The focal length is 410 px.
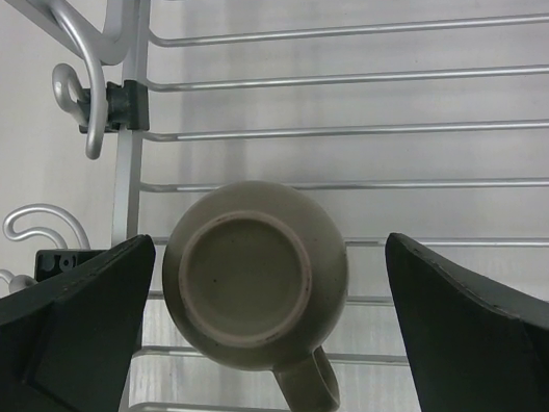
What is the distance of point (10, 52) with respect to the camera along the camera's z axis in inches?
9.88

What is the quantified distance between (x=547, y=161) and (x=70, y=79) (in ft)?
0.709

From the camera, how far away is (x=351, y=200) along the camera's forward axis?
21.4 centimetres

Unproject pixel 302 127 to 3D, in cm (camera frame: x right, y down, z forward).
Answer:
(1.5, -4.3, 22.2)

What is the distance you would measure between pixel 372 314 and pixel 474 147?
3.95 inches

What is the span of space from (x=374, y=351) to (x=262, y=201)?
0.397 ft

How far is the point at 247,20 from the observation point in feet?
0.762

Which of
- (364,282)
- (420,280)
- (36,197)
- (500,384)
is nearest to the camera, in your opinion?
(500,384)

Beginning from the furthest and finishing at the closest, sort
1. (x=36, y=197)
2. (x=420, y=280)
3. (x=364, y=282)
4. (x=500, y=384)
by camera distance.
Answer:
(x=36, y=197), (x=364, y=282), (x=420, y=280), (x=500, y=384)

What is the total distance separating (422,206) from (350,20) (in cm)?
11.0

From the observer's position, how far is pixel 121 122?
158 mm

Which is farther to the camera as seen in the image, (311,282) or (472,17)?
(472,17)

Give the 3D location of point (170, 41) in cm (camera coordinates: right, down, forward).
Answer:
(-6.2, -9.7, 23.5)

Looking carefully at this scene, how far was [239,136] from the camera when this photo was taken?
22.5cm

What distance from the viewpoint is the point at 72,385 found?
0.091 metres

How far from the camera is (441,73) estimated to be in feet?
0.703

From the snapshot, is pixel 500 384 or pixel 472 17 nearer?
pixel 500 384

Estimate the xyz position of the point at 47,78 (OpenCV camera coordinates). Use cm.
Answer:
(-14.2, -7.9, 24.6)

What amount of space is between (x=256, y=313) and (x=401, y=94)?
0.152 m

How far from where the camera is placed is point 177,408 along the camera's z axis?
0.706ft

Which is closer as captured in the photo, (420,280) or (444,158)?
(420,280)

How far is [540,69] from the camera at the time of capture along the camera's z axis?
8.19 inches

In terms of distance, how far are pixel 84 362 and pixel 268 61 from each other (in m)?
0.182
